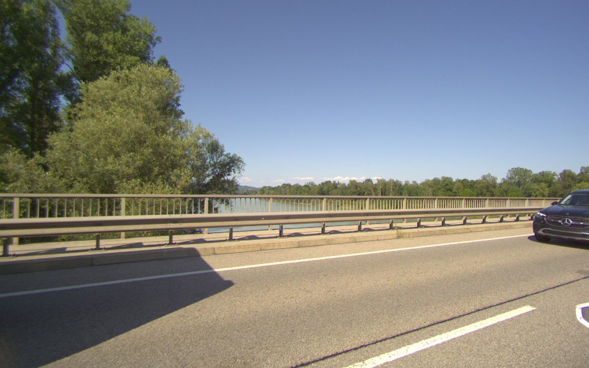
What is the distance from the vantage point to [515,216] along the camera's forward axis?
45.1 ft

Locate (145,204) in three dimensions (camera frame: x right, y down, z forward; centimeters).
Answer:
(-362, 49, 736)

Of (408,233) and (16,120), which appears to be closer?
(16,120)

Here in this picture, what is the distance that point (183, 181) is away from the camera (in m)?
8.94

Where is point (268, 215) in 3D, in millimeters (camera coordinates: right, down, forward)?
(-623, 748, 7380)

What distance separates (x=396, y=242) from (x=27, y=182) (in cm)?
741

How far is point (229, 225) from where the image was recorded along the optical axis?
7233mm

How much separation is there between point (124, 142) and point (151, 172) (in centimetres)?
227

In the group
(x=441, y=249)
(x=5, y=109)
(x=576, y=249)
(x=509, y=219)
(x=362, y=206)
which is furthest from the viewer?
(x=509, y=219)

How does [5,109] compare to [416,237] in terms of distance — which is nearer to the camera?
[5,109]

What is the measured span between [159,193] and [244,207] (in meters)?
2.25

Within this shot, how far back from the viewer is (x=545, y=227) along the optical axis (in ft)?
29.6

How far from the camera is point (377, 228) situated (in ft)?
30.0

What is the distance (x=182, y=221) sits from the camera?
6346mm

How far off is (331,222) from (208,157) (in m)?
6.12

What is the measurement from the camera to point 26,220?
337cm

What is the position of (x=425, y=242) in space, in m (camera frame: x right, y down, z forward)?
(3.45, 1.50, 7.96)

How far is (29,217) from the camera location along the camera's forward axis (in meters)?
3.50

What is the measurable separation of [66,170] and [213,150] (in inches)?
218

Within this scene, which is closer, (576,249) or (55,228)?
(55,228)

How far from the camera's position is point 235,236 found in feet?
23.5

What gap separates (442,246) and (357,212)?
235 centimetres

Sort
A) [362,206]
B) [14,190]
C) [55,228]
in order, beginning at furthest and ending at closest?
[362,206] > [55,228] > [14,190]
